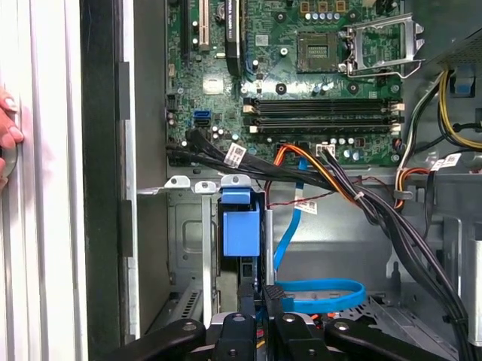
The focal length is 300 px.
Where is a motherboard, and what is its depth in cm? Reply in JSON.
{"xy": [258, 79], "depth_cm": 31.3}
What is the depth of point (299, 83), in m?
0.312
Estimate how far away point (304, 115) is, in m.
0.307
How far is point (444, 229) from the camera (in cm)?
30.9
